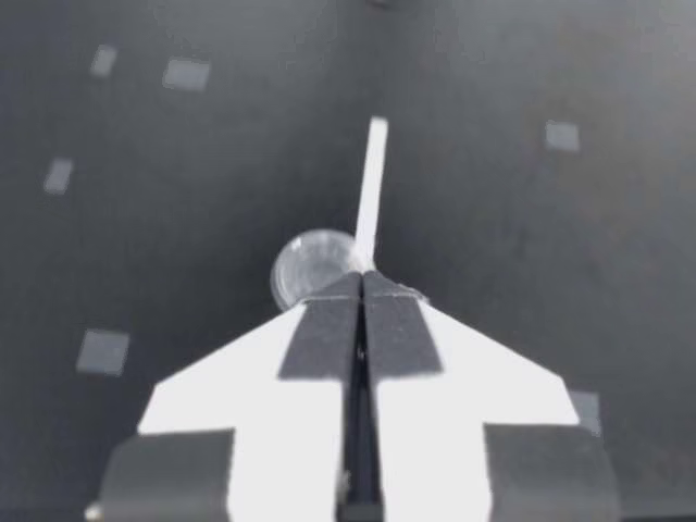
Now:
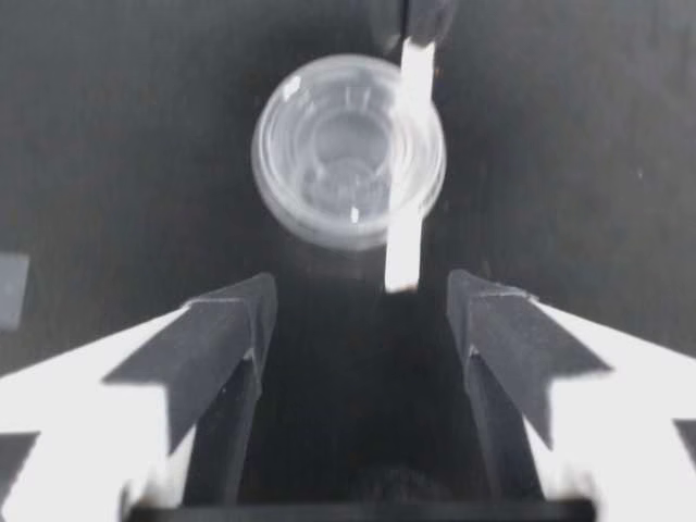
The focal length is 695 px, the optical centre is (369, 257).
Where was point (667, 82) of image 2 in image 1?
[512, 254]
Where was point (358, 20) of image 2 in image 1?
[332, 210]
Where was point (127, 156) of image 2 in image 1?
[192, 279]
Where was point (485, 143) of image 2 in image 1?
[404, 283]
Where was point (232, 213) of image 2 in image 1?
[252, 316]
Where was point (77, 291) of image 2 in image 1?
[157, 356]
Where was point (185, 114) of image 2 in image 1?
[228, 258]
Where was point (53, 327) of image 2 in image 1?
[141, 376]
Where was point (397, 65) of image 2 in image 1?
[353, 236]
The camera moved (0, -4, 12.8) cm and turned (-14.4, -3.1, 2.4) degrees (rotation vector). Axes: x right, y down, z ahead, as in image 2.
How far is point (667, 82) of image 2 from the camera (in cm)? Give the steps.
In image 1: (512, 254)
Lens distortion: small
Corrected for the turn = (512, 254) rotated by (14.4, 3.1, -2.4) degrees = (554, 67)
Parallax in x = 554 - 667 = -113 px
Pixels from centre = 554 - 369 = 185 px
Depth = (focal length * move right - pixels from centre * move ahead) / parallax = (695 * 0 - 185 * 12.8) / (-113) = (0 - 2368) / (-113) = -2368 / (-113) = 21.0 cm
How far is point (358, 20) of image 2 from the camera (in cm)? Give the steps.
In image 1: (332, 210)
Lens distortion: small
Corrected for the turn = (332, 210) rotated by (14.4, 3.1, -2.4) degrees = (363, 29)
Parallax in y = 29 - 20 = 9 px, too small to triangulate
Estimated depth: about 20.4 cm
